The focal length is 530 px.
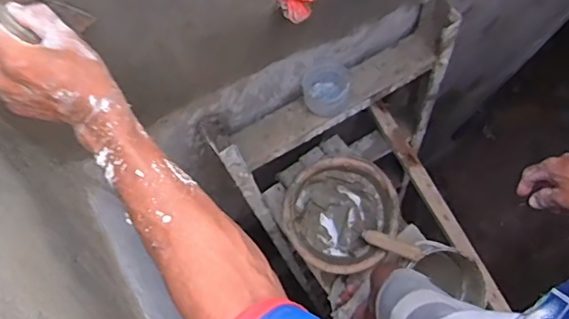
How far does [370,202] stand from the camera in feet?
4.077

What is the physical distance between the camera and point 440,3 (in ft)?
3.351

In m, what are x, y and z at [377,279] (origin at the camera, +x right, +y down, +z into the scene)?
(0.164, 0.211, 0.929)

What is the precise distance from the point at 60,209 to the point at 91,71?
29.1 cm

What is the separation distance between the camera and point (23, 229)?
1.716 ft

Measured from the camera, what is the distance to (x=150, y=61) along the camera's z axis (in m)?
0.656

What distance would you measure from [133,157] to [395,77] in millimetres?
719

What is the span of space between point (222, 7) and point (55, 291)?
0.362 meters

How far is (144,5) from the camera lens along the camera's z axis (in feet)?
1.778

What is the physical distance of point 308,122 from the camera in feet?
3.388

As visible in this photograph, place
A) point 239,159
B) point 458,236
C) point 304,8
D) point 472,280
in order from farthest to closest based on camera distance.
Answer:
point 458,236 > point 472,280 > point 239,159 > point 304,8

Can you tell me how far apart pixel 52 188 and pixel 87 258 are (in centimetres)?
10.5

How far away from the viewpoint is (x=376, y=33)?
1025 millimetres

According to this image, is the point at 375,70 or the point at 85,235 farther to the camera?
the point at 375,70

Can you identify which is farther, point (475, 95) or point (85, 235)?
point (475, 95)

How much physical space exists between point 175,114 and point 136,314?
31.2 centimetres

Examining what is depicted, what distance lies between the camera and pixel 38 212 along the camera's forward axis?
1.937 feet

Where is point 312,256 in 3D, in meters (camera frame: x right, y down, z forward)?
(0.063, 0.218, 1.188)

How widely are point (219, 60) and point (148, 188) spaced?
37.9 centimetres

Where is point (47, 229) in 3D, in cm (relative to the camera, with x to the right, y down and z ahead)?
(-26.7, 7.9, 59.4)

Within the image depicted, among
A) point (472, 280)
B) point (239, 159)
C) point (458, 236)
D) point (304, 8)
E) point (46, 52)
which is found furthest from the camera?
point (458, 236)

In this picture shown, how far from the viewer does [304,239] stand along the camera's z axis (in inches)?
48.80

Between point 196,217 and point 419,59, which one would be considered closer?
point 196,217
